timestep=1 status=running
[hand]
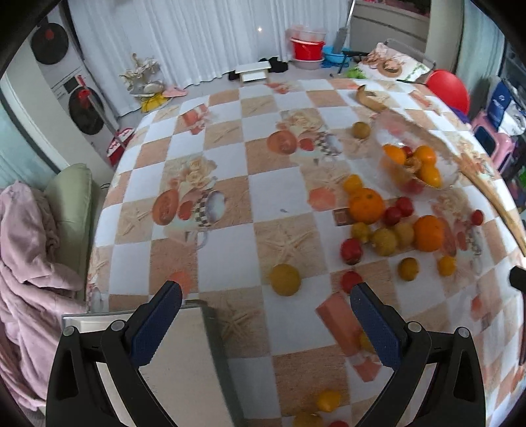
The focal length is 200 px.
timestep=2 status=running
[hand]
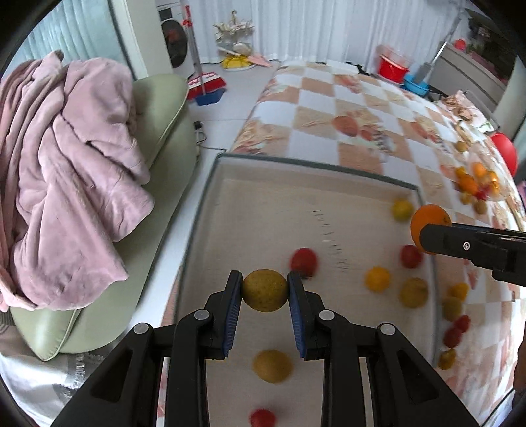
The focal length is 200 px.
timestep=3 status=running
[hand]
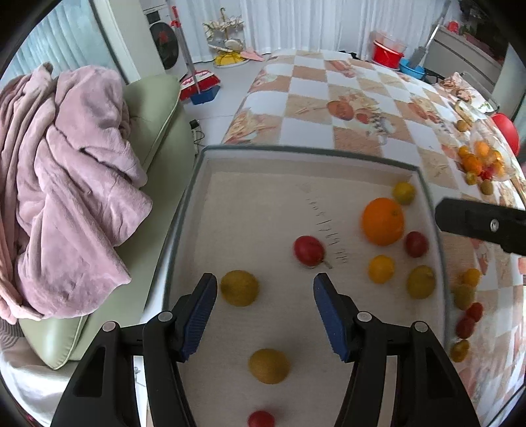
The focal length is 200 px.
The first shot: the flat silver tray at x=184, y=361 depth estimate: 14.1 cm
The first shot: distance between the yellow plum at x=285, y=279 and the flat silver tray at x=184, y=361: 12.0 cm
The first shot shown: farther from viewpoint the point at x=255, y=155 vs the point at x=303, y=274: the point at x=255, y=155
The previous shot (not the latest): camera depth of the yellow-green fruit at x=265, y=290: 10.4 cm
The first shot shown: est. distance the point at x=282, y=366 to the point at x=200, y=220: 17.1 cm
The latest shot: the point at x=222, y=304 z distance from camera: 14.0 cm
